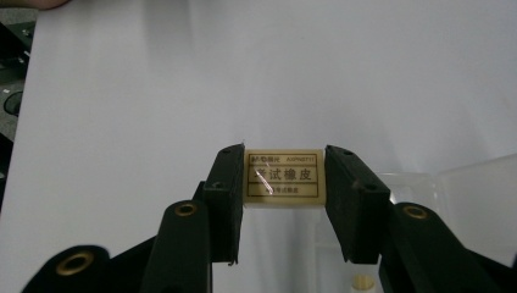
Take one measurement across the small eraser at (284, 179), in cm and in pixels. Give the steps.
Actual size ≈ 1.8 cm
Edges: (284, 150), (284, 205)
Size in pixels = 205 - 150 = 55 px
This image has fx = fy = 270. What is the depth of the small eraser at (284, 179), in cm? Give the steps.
Depth = focal length · actual size / size in pixels = 270 · 1.8 / 55 = 8.8 cm
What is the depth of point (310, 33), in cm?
22.5
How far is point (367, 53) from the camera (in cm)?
21.6
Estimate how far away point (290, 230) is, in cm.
16.3
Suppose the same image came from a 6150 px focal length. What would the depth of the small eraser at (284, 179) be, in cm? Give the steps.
Depth = focal length · actual size / size in pixels = 6150 · 1.8 / 55 = 201.3 cm
